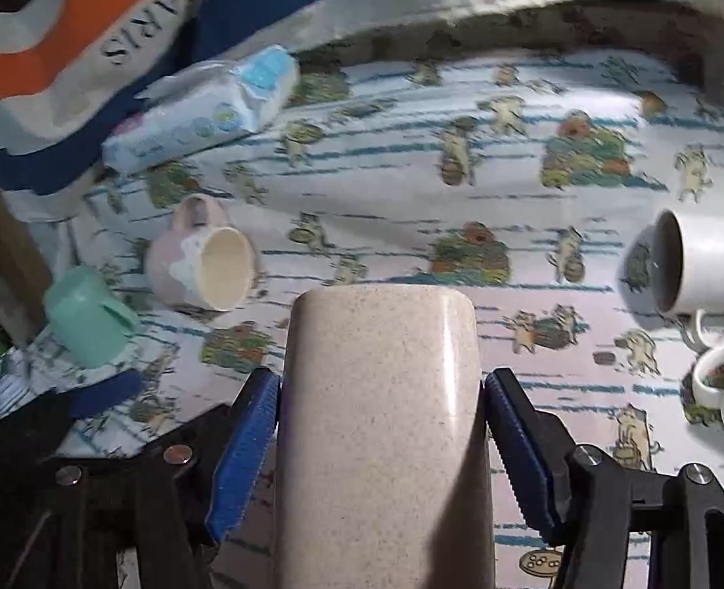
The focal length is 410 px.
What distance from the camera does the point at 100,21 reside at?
0.257 meters

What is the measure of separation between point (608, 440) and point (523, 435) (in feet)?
0.563

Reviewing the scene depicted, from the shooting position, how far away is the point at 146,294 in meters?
0.453

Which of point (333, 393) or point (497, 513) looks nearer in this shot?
point (333, 393)

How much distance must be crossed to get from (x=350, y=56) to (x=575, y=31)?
0.247 meters

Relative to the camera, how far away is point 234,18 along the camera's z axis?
0.309 m

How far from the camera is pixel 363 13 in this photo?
0.287 metres

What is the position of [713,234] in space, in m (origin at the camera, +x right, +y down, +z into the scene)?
(0.250, -0.038, 0.205)

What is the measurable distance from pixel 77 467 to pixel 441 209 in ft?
1.003

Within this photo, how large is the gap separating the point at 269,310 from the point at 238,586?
251 mm

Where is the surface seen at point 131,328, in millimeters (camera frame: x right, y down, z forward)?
(-257, 41, 397)

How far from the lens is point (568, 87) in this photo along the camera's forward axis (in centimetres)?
25.8

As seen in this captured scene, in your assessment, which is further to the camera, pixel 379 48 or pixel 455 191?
pixel 379 48

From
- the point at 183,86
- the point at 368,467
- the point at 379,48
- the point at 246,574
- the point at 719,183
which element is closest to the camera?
the point at 368,467

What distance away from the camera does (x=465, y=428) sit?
0.104m

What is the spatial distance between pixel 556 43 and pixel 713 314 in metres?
0.289

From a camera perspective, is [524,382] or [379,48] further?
[379,48]

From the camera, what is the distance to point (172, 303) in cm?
39.3

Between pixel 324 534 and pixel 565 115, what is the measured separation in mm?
286

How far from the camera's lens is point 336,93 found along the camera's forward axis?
14.39 inches

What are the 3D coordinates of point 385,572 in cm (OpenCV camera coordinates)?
(0.5, 7.0, 8.4)

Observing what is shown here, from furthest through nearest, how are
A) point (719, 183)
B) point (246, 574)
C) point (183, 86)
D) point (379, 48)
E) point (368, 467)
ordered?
point (379, 48), point (183, 86), point (719, 183), point (246, 574), point (368, 467)

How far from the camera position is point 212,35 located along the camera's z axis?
329 mm
